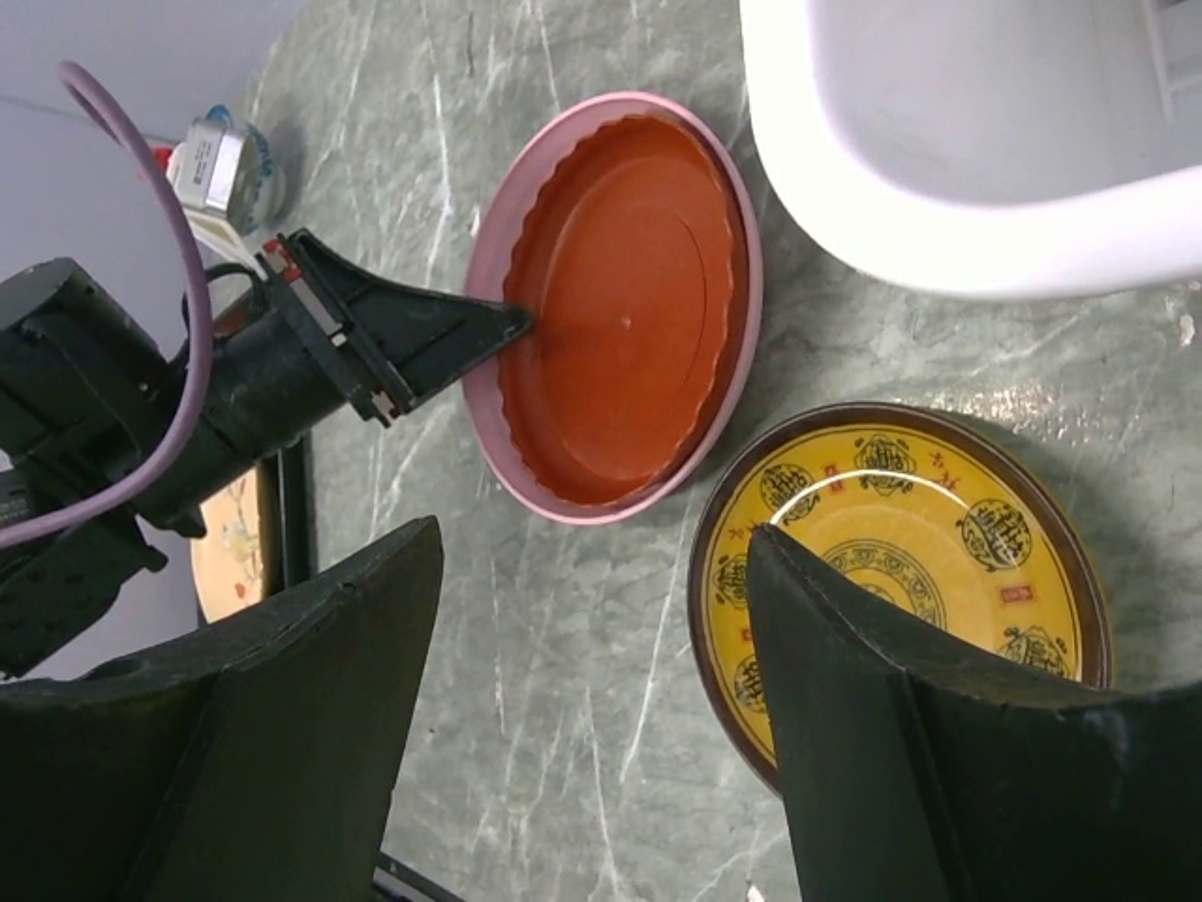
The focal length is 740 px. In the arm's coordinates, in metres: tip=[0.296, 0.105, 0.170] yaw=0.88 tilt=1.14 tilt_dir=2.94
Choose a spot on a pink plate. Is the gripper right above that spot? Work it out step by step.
Pink plate: pixel (583, 121)
Going straight down, the gripper lands at: (916, 518)
Error right in the image: about -0.146 m
Error up in the image: about 0.184 m
Image right, in the arm's axes = (cos(yaw), sin(yaw)) = (cos(0.88), sin(0.88)) = (0.637, 0.771)
Image up, in the arm's axes = (-sin(yaw), cos(yaw)) = (-0.771, 0.637)
Move = error right * image right + error up * image up = -0.146 * (0.637, 0.771) + 0.184 * (-0.771, 0.637) = (-0.235, 0.005) m
Goal = tip + move = (0.296, 0.105) + (-0.235, 0.005) = (0.061, 0.110) m
Distance to move = sqrt((-0.235)^2 + 0.005^2) = 0.235 m
Lined up (within 0.02 m)? 0.235 >= 0.02, so no
